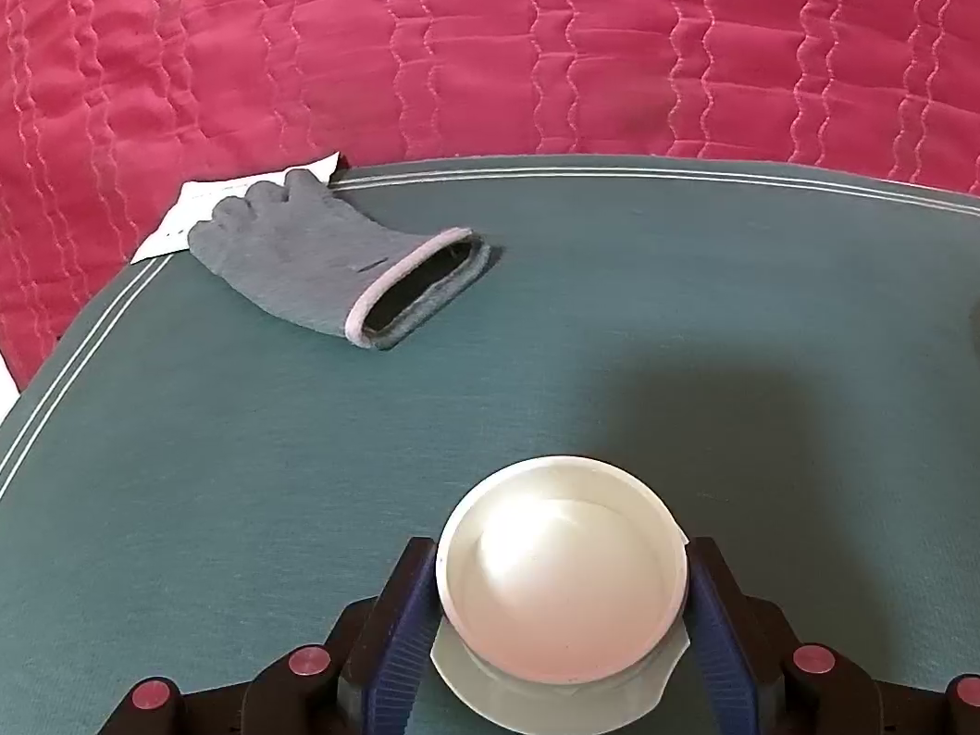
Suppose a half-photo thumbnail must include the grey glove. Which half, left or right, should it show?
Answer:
left
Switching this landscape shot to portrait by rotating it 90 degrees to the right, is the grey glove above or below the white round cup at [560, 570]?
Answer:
above
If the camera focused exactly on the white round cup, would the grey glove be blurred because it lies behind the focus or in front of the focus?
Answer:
behind the focus
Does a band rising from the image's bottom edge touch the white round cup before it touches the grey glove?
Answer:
yes
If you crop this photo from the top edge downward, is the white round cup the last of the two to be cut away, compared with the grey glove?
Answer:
yes
